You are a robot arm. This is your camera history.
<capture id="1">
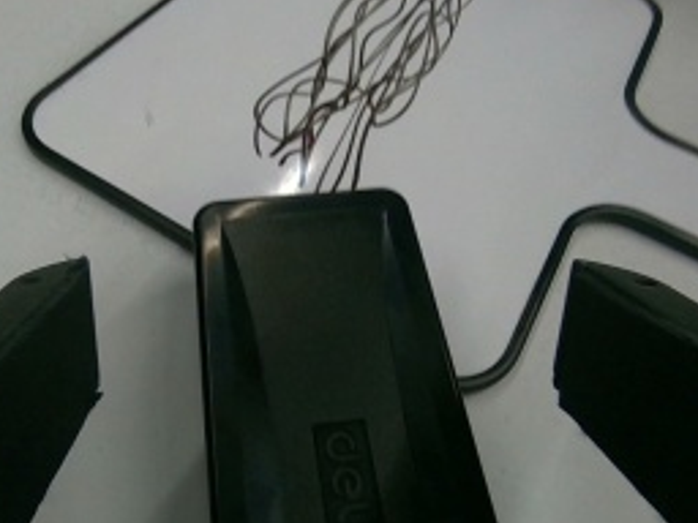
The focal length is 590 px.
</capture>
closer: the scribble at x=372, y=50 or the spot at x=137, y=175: spot at x=137, y=175
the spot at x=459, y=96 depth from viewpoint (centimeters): 21.0
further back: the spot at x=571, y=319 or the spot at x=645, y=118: spot at x=645, y=118
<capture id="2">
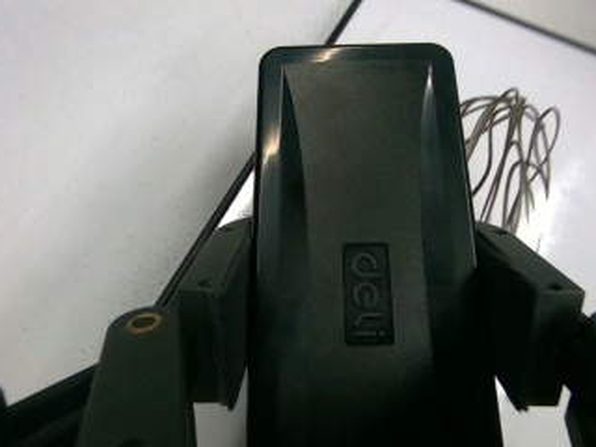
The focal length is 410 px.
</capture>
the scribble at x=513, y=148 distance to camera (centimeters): 14.5
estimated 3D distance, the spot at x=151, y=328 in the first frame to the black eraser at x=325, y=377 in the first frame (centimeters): 5.7
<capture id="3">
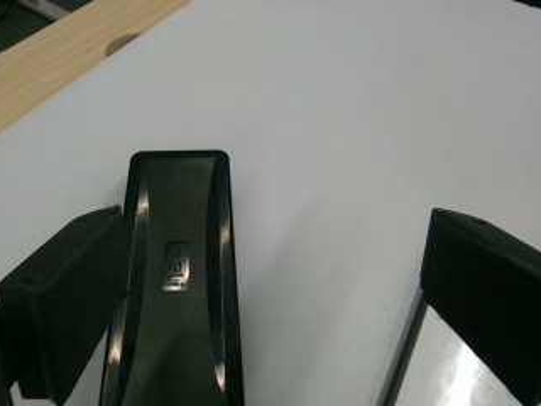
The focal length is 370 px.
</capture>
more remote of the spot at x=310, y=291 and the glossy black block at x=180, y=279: spot at x=310, y=291
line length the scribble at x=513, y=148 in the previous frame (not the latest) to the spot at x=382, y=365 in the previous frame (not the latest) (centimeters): 11.2
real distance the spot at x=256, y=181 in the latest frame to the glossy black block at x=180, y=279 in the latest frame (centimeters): 8.5
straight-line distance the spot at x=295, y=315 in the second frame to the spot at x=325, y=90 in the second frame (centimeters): 4.9
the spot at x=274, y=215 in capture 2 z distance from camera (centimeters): 8.2
